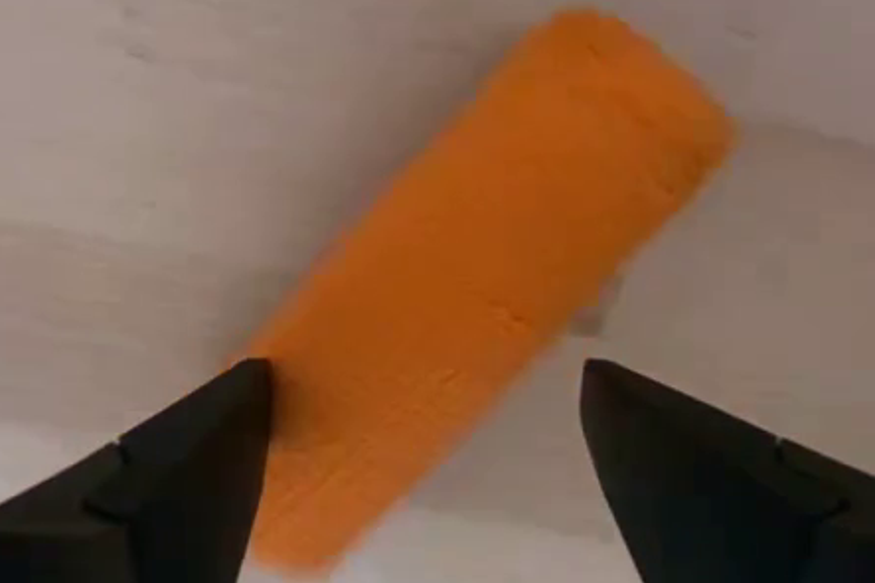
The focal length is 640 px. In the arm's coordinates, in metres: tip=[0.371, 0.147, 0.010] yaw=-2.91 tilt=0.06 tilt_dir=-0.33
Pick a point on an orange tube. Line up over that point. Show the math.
Orange tube: at (486, 273)
Going straight down, the gripper lands at: (437, 388)
Gap right in the picture ≈ 0.007 m
Gap up in the picture ≈ 0.022 m
Picture right, in the arm's axes = (cos(yaw), sin(yaw)) = (cos(-2.91), sin(-2.91)) = (-0.973, -0.230)
Picture up, in the arm's axes = (-sin(yaw), cos(yaw)) = (0.230, -0.973)
Move = gap right · picture right + gap up · picture up = 0.007 · (-0.973, -0.230) + 0.022 · (0.230, -0.973) = (-0.002, -0.023) m
Goal = tip + move = (0.371, 0.147) + (-0.002, -0.023) = (0.369, 0.124) m
Length of the move = √((-0.002)² + (-0.023)²) = 0.023 m
Lined up before the move (within 0.02 m)? 0.023 ≥ 0.02, so no
